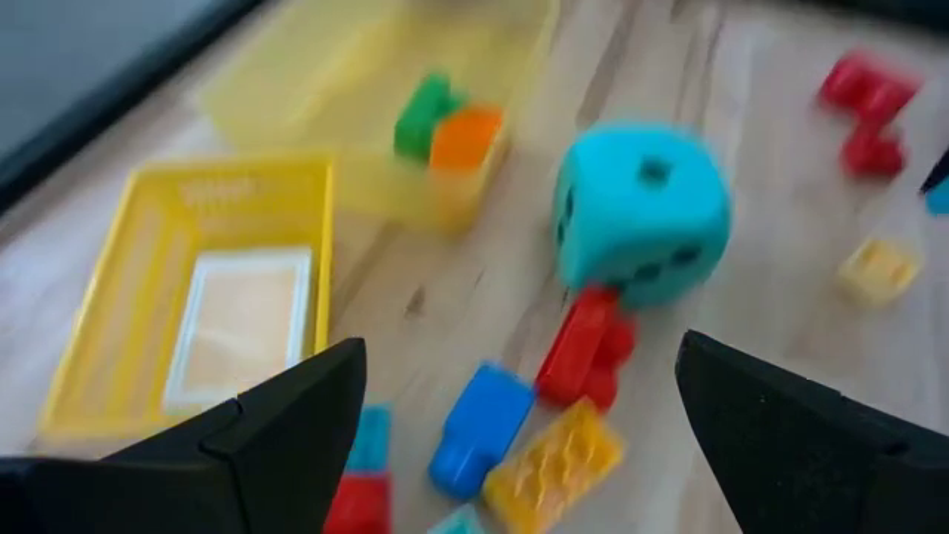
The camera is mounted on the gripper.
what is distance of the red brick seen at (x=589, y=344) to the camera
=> 9.9 inches
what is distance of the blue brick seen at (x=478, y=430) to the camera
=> 8.9 inches
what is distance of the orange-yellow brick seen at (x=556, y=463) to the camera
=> 9.1 inches
